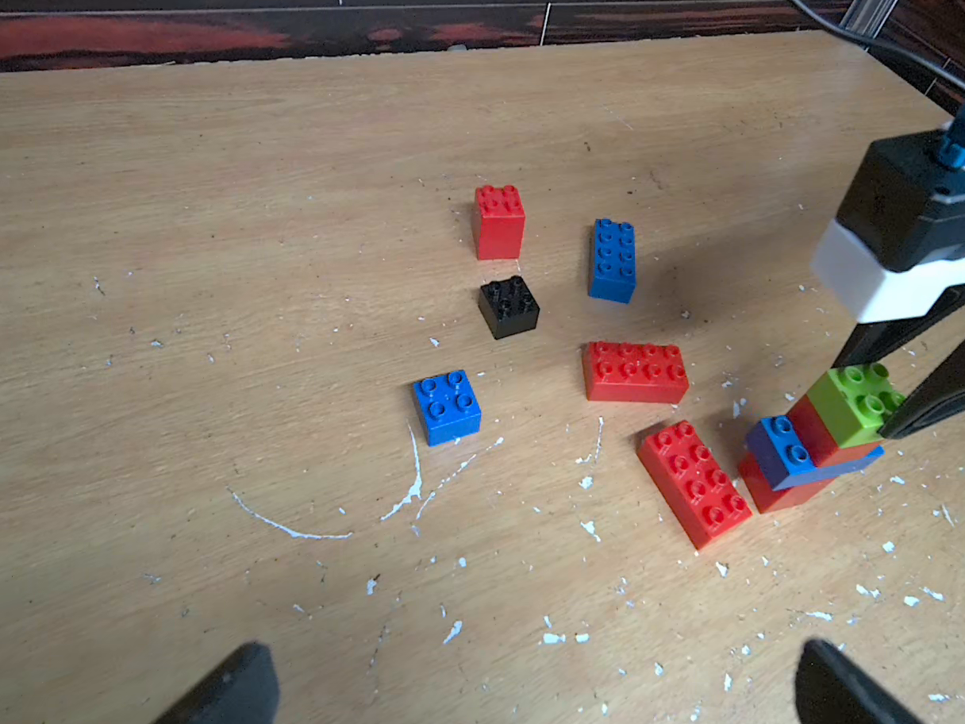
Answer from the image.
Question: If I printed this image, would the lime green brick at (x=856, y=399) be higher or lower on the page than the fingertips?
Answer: In the image, the lime green brick at (x=856, y=399) appears higher than the fingertips.

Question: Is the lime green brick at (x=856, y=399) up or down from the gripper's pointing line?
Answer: It's down in the gripper's frame.

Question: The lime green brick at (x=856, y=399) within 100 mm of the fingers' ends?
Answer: no

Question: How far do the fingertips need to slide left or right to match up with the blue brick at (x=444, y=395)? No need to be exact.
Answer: 44 mm to the left, approximately.

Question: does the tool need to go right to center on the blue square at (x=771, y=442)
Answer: yes

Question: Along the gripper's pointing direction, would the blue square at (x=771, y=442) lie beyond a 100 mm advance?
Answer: yes

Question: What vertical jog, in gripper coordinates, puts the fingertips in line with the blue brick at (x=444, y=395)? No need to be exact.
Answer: The TCP, moving up or down in the gripper's own frame to center on the blue brick at (x=444, y=395), needs to go 68 mm down.

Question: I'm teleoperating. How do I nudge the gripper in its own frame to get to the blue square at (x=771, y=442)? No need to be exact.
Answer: Shift 134 mm to the right, 77 mm down and 173 mm forward.

